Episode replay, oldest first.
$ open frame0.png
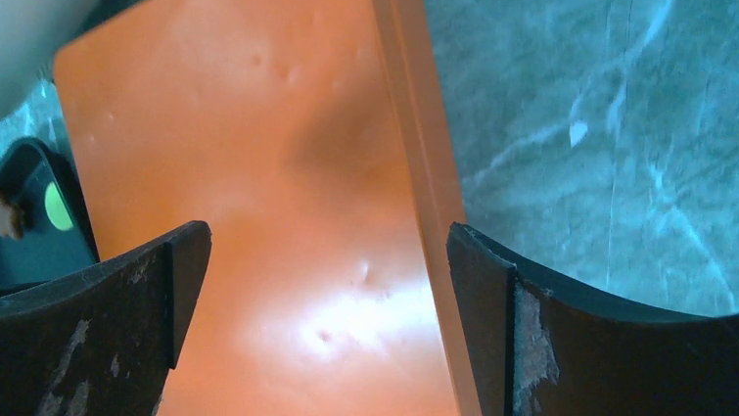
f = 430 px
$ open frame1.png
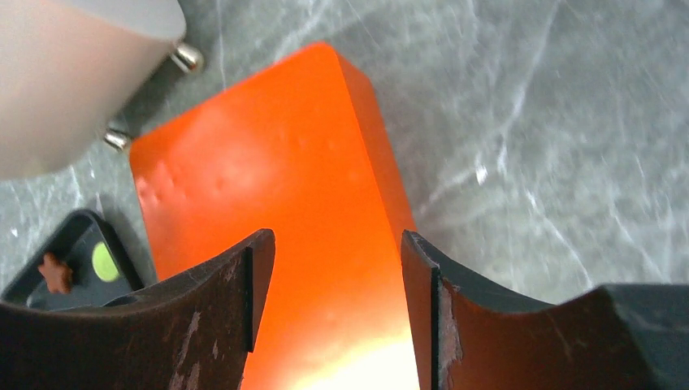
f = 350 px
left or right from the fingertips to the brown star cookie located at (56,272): Left.
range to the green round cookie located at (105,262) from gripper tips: 37 cm.
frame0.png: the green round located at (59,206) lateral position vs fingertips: 25 cm left.
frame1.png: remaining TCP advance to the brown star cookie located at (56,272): 11 cm.
